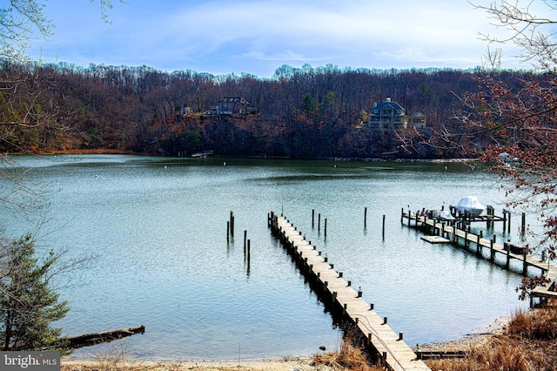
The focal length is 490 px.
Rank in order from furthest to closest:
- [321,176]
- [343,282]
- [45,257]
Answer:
[321,176], [45,257], [343,282]

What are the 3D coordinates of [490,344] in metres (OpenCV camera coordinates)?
(6.23, 4.67, 14.55)

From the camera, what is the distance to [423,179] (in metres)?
71.8

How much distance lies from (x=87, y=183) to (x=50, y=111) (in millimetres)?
59061

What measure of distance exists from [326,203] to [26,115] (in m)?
42.7

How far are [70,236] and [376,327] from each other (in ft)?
78.2

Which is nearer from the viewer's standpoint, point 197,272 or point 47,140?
point 47,140

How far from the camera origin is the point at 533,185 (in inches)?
365

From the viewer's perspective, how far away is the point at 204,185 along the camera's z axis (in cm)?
6425

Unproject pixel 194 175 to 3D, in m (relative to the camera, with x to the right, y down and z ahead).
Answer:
(-13.25, -1.58, 78.00)

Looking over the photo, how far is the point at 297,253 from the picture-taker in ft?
93.6

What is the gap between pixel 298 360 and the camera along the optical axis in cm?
1578

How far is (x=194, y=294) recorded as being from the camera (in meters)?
22.3

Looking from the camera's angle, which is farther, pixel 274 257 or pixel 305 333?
pixel 274 257

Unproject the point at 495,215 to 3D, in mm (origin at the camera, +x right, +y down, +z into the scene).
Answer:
(18665, 2581, 42500)

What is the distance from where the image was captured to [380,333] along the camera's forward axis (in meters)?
15.7

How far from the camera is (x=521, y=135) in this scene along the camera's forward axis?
447 inches

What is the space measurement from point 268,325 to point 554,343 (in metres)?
9.75

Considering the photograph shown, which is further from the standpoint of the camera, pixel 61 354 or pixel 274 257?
pixel 274 257

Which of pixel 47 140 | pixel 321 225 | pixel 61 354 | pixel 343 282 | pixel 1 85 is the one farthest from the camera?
pixel 321 225

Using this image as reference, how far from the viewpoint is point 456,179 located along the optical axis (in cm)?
7294

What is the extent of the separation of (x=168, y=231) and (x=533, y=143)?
2900cm

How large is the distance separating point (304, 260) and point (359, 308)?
8131 millimetres
